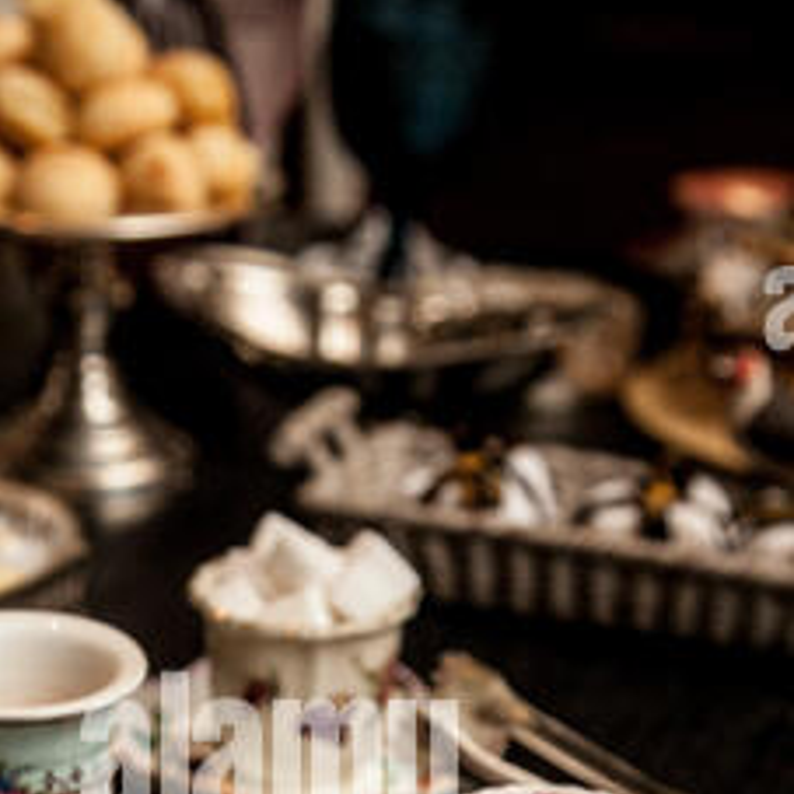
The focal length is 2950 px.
The vector from the silver sugar tongs @ [564, 753] to the silver serving tray @ [390, 313] has a length of 0.394 metres.
